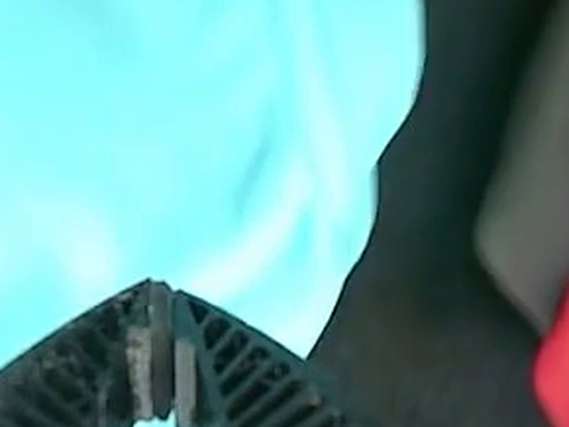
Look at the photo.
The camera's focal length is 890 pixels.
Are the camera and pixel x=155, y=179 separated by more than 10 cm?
yes
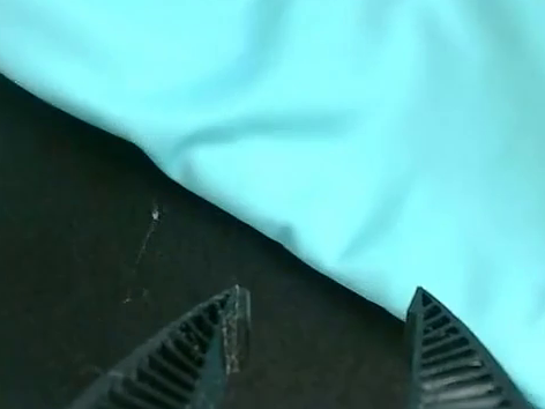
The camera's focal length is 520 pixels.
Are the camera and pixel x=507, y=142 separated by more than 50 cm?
no
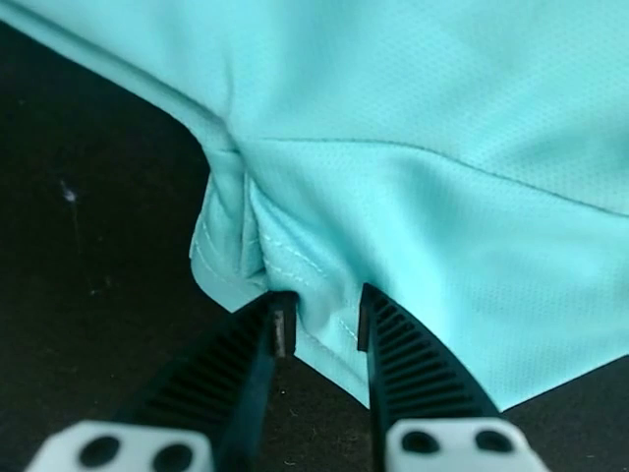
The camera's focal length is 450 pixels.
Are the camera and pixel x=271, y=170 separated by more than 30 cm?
no
